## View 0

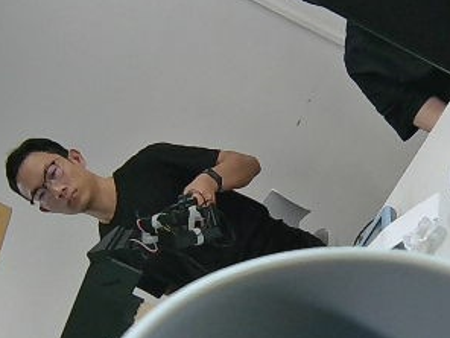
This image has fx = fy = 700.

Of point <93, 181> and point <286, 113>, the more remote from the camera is point <286, 113>.
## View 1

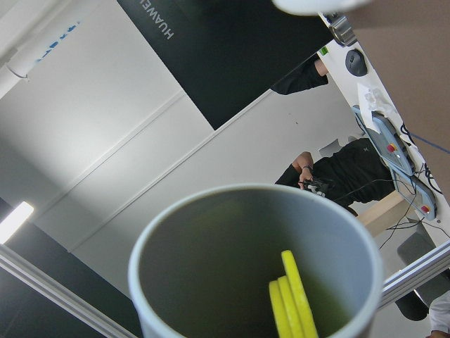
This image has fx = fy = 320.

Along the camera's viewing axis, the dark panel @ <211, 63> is 0.7 meters out.
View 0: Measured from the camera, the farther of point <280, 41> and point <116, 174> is point <280, 41>.
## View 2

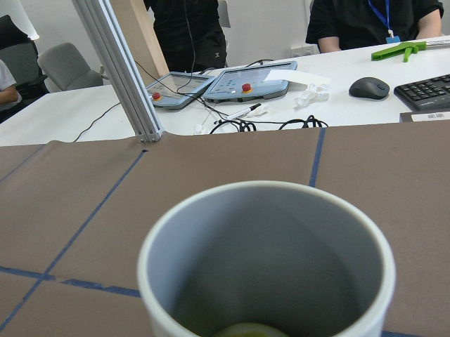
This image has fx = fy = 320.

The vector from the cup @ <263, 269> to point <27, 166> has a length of 0.9 meters.
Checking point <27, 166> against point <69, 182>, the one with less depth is point <69, 182>.
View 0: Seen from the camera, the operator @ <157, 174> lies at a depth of 2.0 meters.
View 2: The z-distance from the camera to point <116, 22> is 0.6 meters.
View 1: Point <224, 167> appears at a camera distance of 2.8 meters.
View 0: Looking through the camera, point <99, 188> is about 2.0 meters away.
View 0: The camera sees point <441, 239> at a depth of 1.1 meters.
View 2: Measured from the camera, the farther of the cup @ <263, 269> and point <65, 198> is point <65, 198>.
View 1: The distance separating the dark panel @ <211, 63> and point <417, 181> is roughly 1.0 meters.
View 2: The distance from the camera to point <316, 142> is 0.6 meters.
